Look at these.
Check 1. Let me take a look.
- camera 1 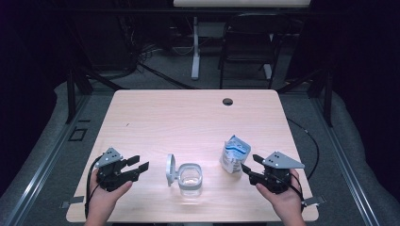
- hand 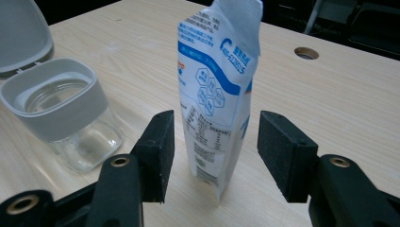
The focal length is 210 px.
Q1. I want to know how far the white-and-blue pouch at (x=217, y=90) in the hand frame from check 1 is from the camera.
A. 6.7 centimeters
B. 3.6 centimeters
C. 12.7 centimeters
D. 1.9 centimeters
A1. C.

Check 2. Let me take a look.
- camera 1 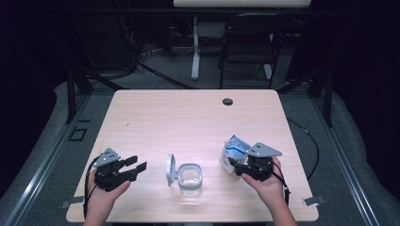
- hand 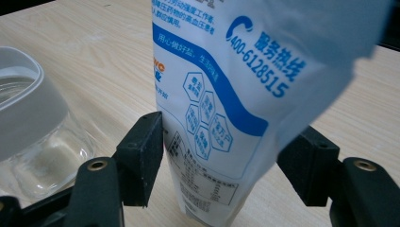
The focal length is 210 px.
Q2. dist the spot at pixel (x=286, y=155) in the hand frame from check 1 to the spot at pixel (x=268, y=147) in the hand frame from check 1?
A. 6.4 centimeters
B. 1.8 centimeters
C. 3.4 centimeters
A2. B.

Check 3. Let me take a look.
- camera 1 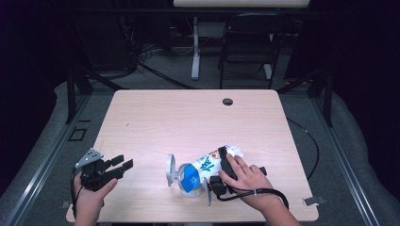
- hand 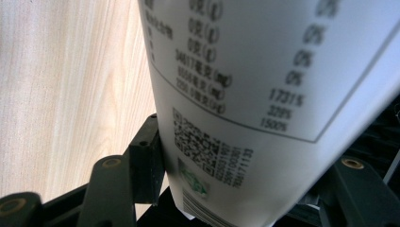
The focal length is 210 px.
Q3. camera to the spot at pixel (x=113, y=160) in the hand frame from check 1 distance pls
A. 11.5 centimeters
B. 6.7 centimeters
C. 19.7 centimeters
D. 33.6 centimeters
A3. B.

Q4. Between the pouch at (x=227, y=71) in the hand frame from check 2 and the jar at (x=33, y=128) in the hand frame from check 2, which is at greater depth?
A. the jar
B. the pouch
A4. A.

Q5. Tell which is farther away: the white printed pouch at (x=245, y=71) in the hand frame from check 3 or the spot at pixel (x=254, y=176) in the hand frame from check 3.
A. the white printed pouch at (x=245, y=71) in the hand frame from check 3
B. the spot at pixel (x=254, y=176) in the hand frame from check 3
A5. B.

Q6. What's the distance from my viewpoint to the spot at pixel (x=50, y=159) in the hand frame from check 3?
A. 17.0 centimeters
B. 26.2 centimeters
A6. A.

